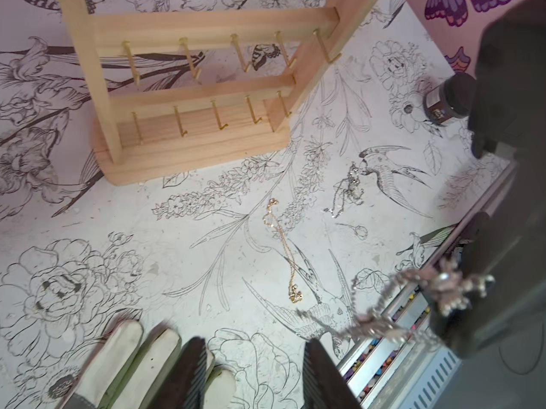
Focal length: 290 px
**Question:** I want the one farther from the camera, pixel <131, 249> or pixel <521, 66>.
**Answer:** Pixel <131, 249>.

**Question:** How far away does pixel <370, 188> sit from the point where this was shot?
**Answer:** 46.1 centimetres.

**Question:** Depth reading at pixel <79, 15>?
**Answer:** 15.0 centimetres.

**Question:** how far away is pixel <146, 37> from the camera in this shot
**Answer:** 19.2 centimetres.

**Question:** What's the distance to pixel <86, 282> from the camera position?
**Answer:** 29.9 centimetres.

